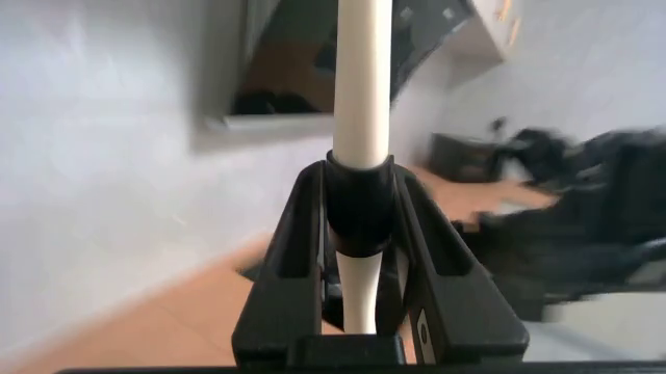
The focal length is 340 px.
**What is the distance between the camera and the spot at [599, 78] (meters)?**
1.528 m

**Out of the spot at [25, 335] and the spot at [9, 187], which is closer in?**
the spot at [9, 187]

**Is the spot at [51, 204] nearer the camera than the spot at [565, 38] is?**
yes

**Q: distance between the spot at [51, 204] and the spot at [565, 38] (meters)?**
2.003 m

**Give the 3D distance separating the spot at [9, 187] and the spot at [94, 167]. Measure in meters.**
0.109 m

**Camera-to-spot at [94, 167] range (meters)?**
0.552 m

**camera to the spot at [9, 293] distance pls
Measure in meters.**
0.507 m

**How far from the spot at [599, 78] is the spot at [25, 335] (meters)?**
2.131 m

